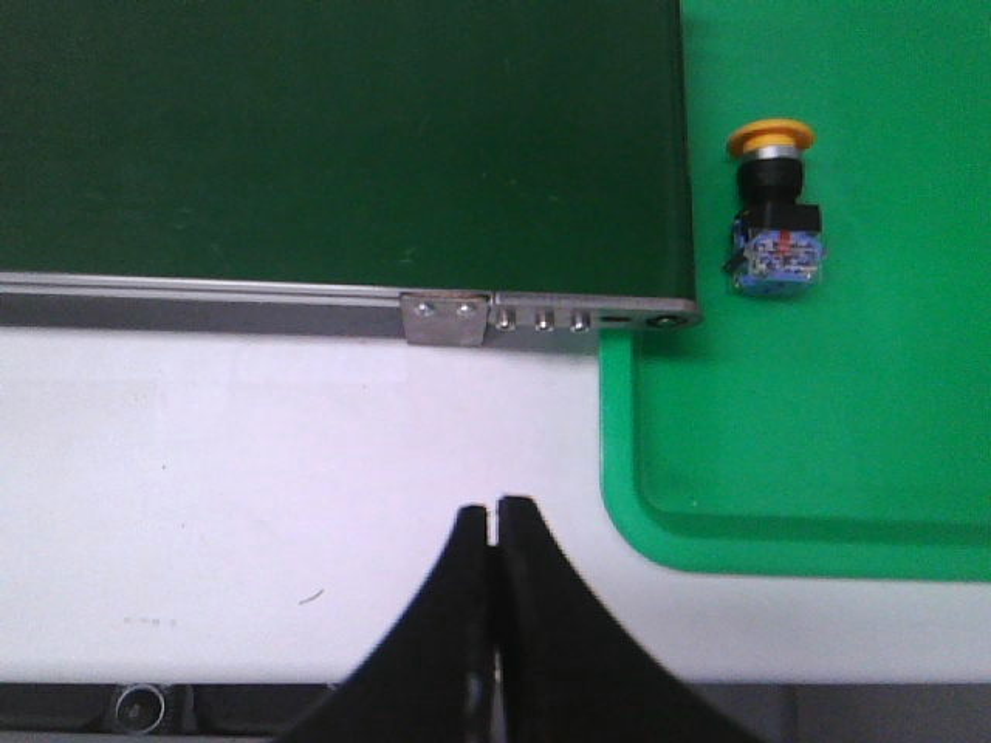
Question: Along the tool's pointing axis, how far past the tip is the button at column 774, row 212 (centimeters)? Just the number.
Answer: 23.8

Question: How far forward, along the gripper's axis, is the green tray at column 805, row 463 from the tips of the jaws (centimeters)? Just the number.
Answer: 20.2

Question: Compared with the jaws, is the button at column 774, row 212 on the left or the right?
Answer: right

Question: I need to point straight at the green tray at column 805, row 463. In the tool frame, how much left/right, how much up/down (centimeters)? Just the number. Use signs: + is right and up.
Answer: [13.4, -9.3]

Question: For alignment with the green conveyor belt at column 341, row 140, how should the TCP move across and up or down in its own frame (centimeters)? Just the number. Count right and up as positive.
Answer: [-6.1, 4.5]

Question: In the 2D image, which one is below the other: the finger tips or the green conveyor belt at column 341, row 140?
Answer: the finger tips

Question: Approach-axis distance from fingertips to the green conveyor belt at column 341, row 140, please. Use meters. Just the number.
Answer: 0.200

